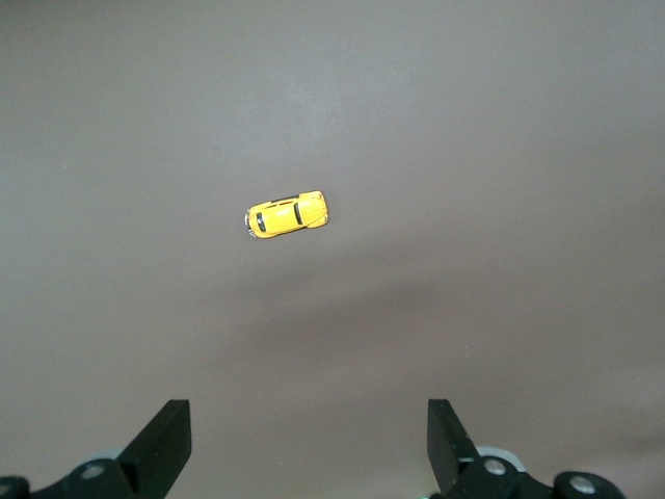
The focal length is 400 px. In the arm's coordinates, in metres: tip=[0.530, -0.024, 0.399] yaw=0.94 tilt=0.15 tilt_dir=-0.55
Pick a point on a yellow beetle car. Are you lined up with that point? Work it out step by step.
Yellow beetle car: pixel (271, 218)
Spot straight below the gripper: (324, 231)
Gap right in the image ≈ -0.067 m
Gap up in the image ≈ 0.023 m
Image right, in the arm's axes = (cos(yaw), sin(yaw)) = (cos(0.94), sin(0.94)) = (0.590, 0.808)
Image up, in the arm's axes = (-sin(yaw), cos(yaw)) = (-0.808, 0.590)
Move = gap right * image right + gap up * image up = -0.067 * (0.590, 0.808) + 0.023 * (-0.808, 0.590) = (-0.058, -0.041) m
Target = tip + move = (0.530, -0.024) + (-0.058, -0.041) = (0.472, -0.065) m
Distance to move = sqrt((-0.058)^2 + (-0.041)^2) = 0.071 m
Lined up (within 0.02 m)? 0.071 >= 0.02, so no
